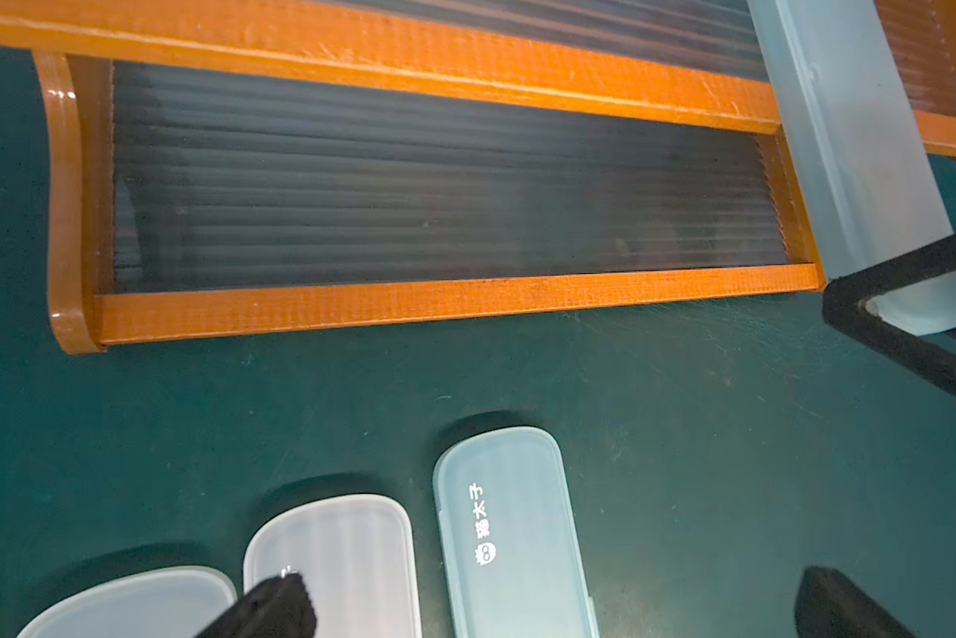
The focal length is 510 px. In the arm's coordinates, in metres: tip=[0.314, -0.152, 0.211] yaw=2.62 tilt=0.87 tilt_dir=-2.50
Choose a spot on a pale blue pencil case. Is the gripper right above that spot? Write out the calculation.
Pale blue pencil case: at (827, 74)
Going straight down, the gripper lands at: (397, 509)
Error right in the picture ≈ 0.142 m
Error up in the picture ≈ 0.170 m
Picture right, in the arm's axes = (cos(yaw), sin(yaw)) = (cos(2.62), sin(2.62)) = (-0.867, 0.498)
Picture up, in the arm's axes = (-sin(yaw), cos(yaw)) = (-0.498, -0.867)
Move = error right × picture right + error up × picture up = 0.142 × (-0.867, 0.498) + 0.170 × (-0.498, -0.867) = (-0.208, -0.077) m
Target = tip + move = (0.314, -0.152) + (-0.208, -0.077) = (0.106, -0.229) m
Length of the move = √((-0.208)² + (-0.077)²) = 0.222 m
Lined up (within 0.02 m)? 0.222 ≥ 0.02, so no
